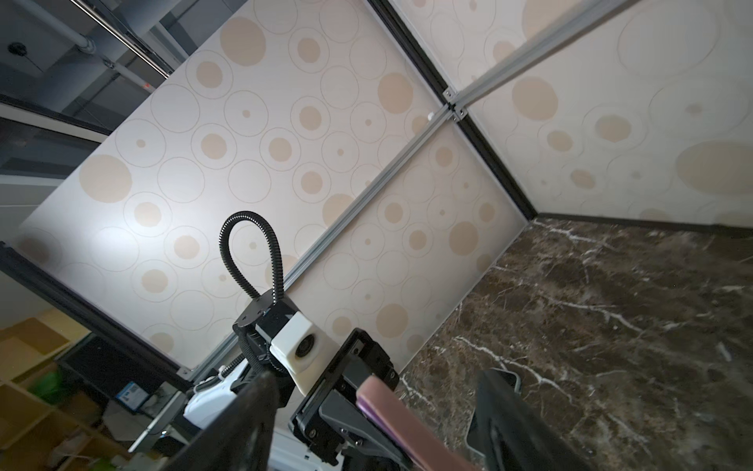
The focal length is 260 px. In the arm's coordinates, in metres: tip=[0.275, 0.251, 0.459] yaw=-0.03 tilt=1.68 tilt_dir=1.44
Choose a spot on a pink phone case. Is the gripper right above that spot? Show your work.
Pink phone case: pixel (377, 401)
Spot straight below the gripper: (442, 448)
Gap right in the image ≈ -0.014 m
Gap up in the image ≈ 0.014 m
Image right, in the arm's axes = (cos(yaw), sin(yaw)) = (cos(-0.03), sin(-0.03)) = (1.000, -0.030)
Image up, in the arm's axes = (-sin(yaw), cos(yaw)) = (0.030, 1.000)
Move = gap right · image right + gap up · image up = -0.014 · (1.000, -0.030) + 0.014 · (0.030, 1.000) = (-0.014, 0.014) m
New position = tip + move = (0.275, 0.251) + (-0.014, 0.014) = (0.261, 0.265) m
Length of the move = √((-0.014)² + 0.014²) = 0.01980 m
Lined up (within 0.02 m)? 0.01980 < 0.02, so yes
